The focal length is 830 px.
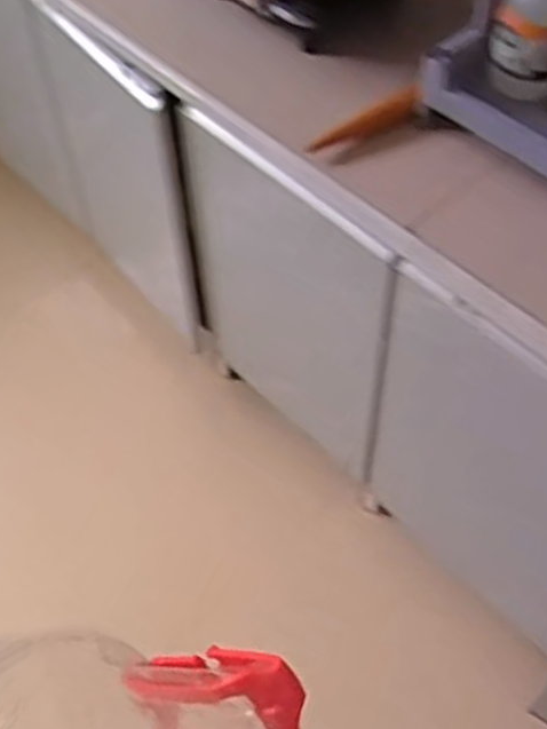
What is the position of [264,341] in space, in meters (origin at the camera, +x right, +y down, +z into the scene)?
(-0.013, -0.041, 1.394)

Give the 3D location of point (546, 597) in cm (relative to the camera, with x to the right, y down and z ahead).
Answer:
(36.6, 31.0, 111.2)

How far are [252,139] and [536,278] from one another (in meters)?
0.39

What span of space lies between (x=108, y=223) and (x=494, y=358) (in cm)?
101.4

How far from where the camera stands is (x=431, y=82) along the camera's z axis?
922 mm

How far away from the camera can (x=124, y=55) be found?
1.12 meters

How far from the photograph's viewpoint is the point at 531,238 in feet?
2.80

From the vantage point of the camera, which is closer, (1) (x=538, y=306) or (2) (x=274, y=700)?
(2) (x=274, y=700)

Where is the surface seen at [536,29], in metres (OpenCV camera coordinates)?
(0.293, -0.374, 0.890)

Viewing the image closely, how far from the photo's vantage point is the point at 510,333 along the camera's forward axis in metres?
0.86

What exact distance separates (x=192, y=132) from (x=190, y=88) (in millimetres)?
98

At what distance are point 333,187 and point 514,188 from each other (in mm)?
203

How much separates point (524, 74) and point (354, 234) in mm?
271

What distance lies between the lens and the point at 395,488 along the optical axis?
1.28 meters

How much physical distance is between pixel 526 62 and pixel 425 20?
159 mm

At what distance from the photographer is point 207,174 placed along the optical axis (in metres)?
1.19

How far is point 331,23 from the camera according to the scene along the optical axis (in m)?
1.01

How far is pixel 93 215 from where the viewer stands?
1.71 meters

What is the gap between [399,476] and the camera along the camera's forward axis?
4.052 feet
